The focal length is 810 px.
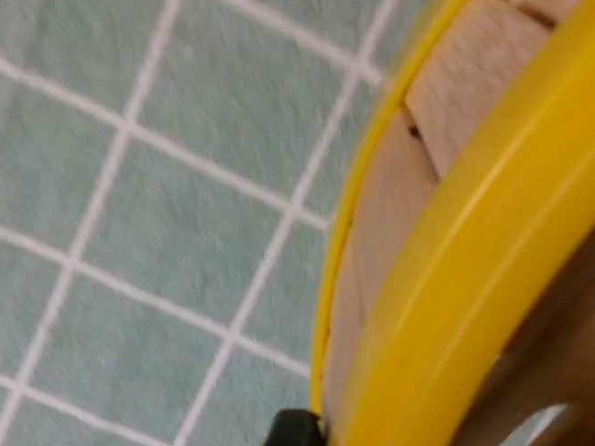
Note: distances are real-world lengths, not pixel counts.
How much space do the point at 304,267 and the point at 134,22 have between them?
76 mm

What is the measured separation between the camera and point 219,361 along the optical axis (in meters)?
0.228

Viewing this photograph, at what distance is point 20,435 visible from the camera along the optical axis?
0.754ft

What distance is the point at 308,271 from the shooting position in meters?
0.222

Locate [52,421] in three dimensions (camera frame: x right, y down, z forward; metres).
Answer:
(-0.069, 0.056, 0.229)

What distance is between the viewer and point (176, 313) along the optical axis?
0.223 metres

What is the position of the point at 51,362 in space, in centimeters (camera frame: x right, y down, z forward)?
(-6.8, 3.9, 22.5)

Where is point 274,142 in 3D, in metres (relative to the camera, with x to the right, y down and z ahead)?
(-0.006, -0.021, 0.211)

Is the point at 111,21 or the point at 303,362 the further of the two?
the point at 303,362

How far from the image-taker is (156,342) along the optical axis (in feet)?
0.738

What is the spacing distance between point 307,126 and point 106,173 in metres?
0.053

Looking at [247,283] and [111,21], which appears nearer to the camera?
[111,21]

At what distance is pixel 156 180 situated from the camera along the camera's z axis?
8.37 inches

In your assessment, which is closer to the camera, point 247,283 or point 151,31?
point 151,31

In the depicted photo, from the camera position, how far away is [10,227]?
8.44 inches

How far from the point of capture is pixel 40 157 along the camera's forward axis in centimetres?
21.0

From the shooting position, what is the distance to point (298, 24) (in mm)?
201

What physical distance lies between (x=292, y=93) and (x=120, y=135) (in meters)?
0.045

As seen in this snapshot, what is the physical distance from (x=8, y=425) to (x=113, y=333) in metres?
0.041

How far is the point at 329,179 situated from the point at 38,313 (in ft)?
0.283

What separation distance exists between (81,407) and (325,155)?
0.098 m
